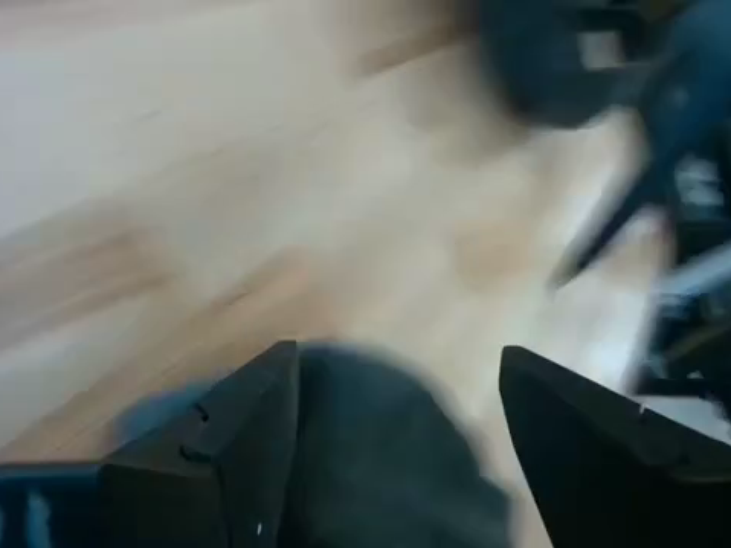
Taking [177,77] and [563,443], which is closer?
[563,443]

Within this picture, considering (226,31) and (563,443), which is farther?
(226,31)

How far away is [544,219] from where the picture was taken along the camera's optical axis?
16.22 inches

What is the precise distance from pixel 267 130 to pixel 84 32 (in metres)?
0.071

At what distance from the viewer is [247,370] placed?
8.8 cm

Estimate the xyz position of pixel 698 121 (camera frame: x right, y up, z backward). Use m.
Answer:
(0.105, 0.048, -0.156)

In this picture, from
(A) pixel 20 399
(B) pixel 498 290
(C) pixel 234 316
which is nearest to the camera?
(A) pixel 20 399

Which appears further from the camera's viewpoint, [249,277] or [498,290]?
[498,290]

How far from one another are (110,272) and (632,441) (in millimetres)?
143

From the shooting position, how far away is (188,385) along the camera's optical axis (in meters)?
0.165

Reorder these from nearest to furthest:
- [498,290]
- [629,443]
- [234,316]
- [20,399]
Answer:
[629,443]
[20,399]
[234,316]
[498,290]

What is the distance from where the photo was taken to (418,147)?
11.16 inches

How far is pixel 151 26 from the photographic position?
6.61 inches

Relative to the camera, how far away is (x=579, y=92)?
340 mm

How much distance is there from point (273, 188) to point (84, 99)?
0.073 meters

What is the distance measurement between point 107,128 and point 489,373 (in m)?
0.253

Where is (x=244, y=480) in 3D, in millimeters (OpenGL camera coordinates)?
(-17, -29, -68)

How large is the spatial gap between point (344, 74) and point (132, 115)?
0.376 ft

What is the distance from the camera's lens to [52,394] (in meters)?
0.135

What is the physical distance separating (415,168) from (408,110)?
0.109ft

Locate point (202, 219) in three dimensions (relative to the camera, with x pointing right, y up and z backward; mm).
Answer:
(-58, 20, -175)

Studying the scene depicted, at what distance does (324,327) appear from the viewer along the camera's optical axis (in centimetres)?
21.4

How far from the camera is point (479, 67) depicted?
1.159ft
